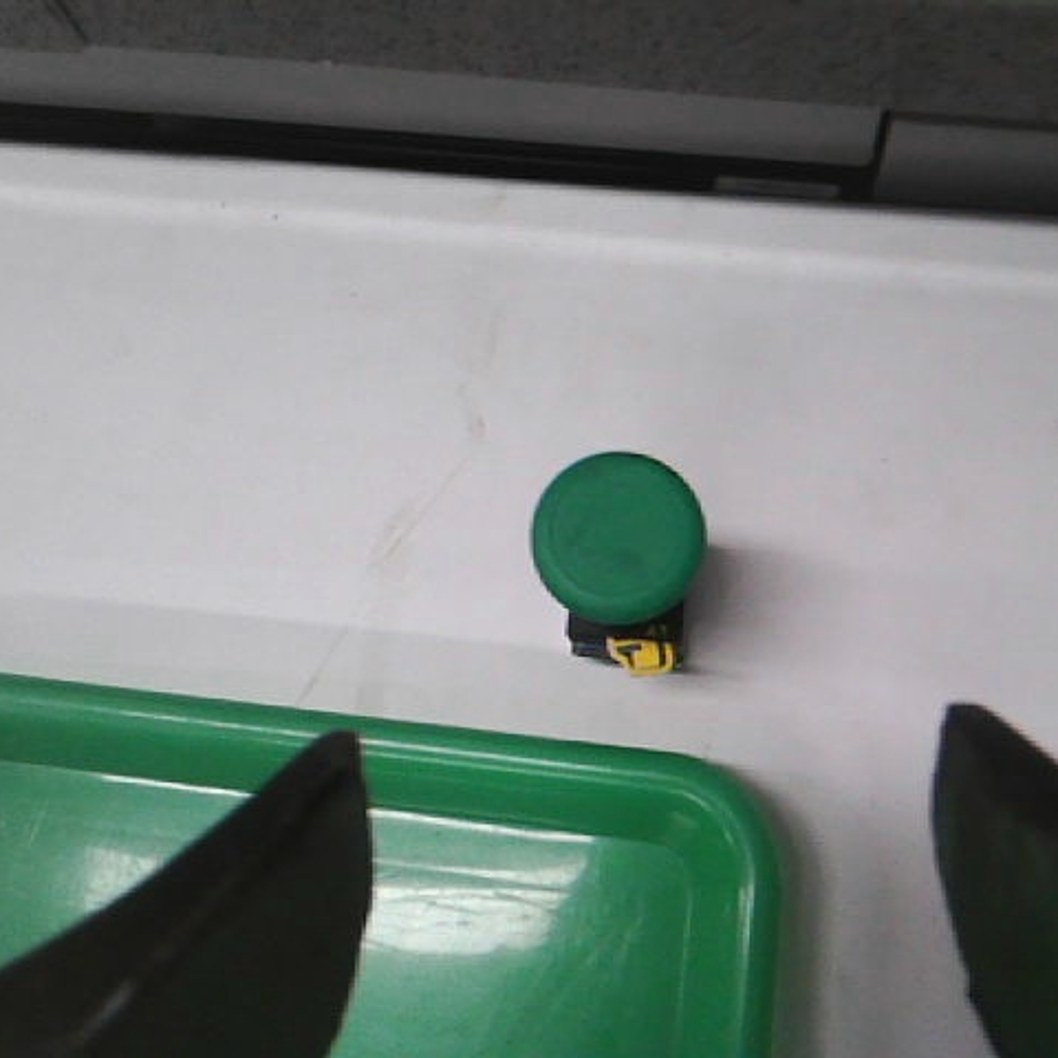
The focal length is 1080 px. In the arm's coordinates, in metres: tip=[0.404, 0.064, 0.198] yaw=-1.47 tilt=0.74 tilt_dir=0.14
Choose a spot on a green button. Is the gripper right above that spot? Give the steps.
Green button: at (616, 530)
Spot straight below the gripper: (693, 881)
Offset right in the picture: about -0.013 m
Offset up in the picture: about 0.068 m
Picture right, in the arm's axes = (cos(yaw), sin(yaw)) = (cos(-1.47), sin(-1.47)) = (0.101, -0.995)
Picture up, in the arm's axes = (-sin(yaw), cos(yaw)) = (0.995, 0.101)
Move = offset right * picture right + offset up * picture up = -0.013 * (0.101, -0.995) + 0.068 * (0.995, 0.101) = (0.066, 0.020) m
New position = tip + move = (0.404, 0.064) + (0.066, 0.020) = (0.470, 0.084) m
Length of the move = sqrt(0.066^2 + 0.020^2) = 0.069 m
Lined up (within 0.02 m)? 0.069 >= 0.02, so no
